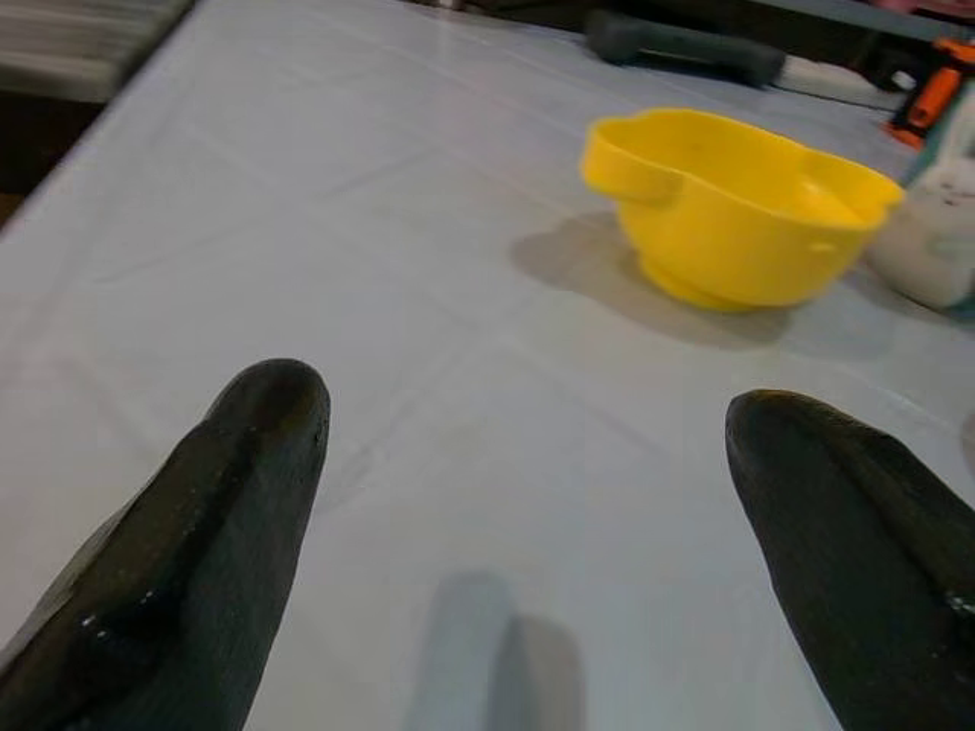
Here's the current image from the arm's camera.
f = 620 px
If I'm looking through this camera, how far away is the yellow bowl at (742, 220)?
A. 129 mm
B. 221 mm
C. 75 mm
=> B
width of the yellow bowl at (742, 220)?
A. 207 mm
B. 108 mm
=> B
